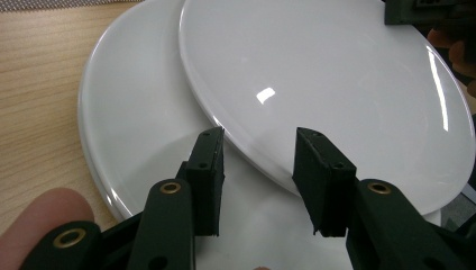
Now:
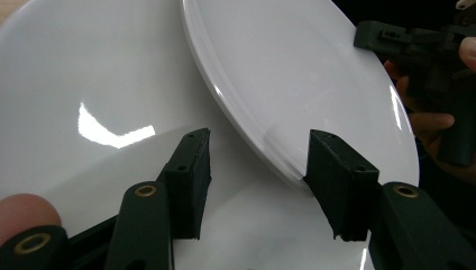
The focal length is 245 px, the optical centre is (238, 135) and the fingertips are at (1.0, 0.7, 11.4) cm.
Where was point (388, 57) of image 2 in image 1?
[432, 26]
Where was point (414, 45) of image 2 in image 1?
[461, 5]
